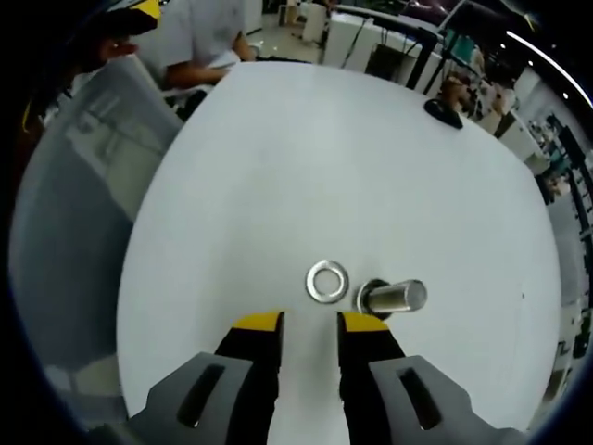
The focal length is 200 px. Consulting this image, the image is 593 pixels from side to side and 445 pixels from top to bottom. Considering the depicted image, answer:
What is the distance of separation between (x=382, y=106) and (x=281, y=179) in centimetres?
24.0

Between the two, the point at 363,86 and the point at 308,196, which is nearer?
the point at 308,196

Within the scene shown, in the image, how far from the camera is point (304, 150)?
210mm

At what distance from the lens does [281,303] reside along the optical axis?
14.6cm

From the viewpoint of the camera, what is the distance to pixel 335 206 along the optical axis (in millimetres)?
185

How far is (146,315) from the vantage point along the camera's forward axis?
0.413 ft

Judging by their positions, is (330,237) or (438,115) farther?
(438,115)

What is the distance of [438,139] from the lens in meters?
0.26

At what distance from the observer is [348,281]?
156 mm

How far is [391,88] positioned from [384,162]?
0.852 ft

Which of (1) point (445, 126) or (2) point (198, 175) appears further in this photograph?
(1) point (445, 126)

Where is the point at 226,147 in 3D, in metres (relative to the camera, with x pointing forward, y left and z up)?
(0.205, 0.090, 0.092)

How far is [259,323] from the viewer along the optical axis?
0.09m

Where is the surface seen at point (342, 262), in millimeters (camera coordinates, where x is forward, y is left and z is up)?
(164, -33, -31)

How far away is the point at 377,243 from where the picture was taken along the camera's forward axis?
6.83 inches

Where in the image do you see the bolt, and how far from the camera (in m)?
(394, 298), 0.101 m

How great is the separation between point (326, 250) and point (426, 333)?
0.13 meters

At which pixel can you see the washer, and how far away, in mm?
(327, 281), 156 mm

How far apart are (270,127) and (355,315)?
0.23 meters
